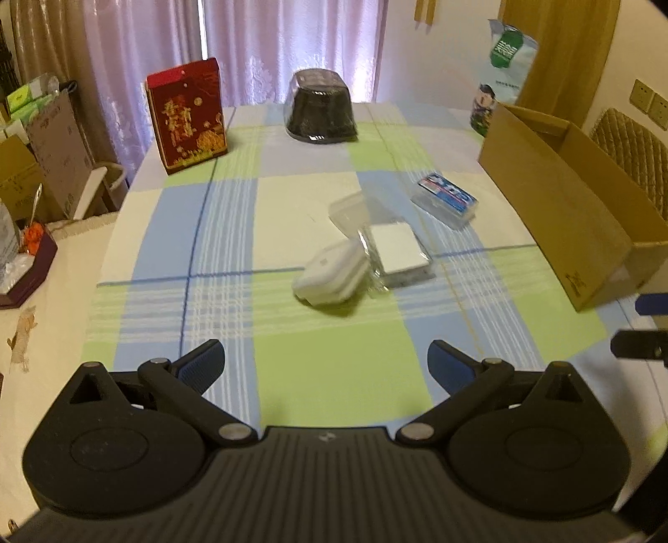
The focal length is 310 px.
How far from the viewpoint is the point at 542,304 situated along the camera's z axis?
0.32 meters

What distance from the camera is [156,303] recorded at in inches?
11.52

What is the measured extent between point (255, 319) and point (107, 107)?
154.5 centimetres

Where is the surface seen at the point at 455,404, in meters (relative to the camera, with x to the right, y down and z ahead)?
(0.033, 0.035, 0.069)

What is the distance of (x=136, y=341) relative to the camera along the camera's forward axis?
10.35 inches

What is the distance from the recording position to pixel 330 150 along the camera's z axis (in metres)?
0.49

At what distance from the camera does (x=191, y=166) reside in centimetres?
44.4

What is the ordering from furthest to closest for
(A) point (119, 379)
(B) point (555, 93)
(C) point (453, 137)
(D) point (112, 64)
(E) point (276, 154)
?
(D) point (112, 64) > (B) point (555, 93) > (C) point (453, 137) > (E) point (276, 154) > (A) point (119, 379)

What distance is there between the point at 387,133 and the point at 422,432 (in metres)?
0.57

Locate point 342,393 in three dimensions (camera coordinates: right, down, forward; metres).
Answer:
(0.013, 0.108, 0.250)

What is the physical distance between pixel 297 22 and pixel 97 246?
121.2 cm

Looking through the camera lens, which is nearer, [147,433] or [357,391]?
[147,433]

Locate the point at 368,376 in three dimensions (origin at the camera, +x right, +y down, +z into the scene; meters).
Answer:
(0.036, 0.097, 0.260)

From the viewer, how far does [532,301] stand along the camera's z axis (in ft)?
1.05

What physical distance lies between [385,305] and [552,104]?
2.961ft

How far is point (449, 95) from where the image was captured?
81.5 cm

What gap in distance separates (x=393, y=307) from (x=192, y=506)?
287mm

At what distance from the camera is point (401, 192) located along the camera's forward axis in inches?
16.98

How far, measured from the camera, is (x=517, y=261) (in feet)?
1.18

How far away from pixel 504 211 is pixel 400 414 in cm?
35.5

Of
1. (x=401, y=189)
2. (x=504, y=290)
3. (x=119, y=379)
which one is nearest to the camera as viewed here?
(x=119, y=379)

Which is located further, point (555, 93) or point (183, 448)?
point (555, 93)

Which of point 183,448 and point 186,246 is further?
point 186,246
